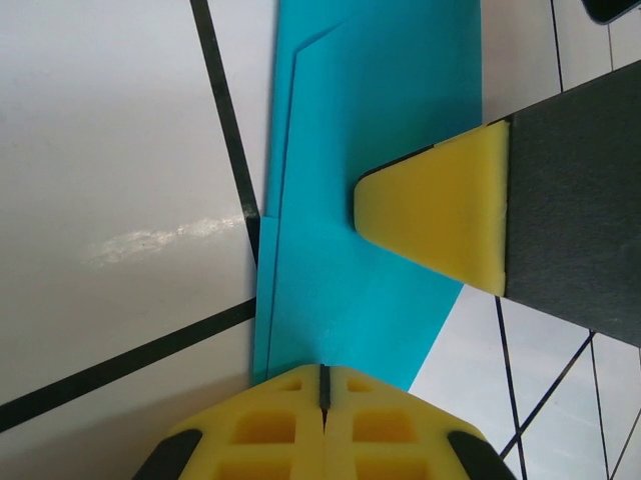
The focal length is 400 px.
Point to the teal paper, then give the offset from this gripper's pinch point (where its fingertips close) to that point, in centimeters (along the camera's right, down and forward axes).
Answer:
(371, 120), offset (1.3, -6.9, 1.8)

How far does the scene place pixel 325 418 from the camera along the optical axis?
0.07 m

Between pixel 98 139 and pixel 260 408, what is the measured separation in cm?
5.5

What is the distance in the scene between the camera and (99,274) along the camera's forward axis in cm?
6.8

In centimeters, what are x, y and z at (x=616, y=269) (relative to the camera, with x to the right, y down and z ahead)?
(5.7, 0.5, 7.5)

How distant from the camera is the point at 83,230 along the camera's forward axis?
0.07m

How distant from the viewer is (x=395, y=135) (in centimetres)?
11.8

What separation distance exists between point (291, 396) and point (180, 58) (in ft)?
0.23

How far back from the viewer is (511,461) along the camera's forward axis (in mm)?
164

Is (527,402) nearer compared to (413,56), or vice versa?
(413,56)

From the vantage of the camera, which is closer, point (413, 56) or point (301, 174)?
point (301, 174)

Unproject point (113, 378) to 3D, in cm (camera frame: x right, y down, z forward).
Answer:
(-3.6, 2.4, 6.9)

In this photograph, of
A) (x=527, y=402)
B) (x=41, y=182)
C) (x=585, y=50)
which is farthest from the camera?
(x=585, y=50)

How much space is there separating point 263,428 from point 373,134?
0.262ft

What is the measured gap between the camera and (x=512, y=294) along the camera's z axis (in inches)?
3.12

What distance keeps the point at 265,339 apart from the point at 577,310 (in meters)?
0.06

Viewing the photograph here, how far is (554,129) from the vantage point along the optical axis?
0.241 ft

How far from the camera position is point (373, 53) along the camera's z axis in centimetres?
11.3
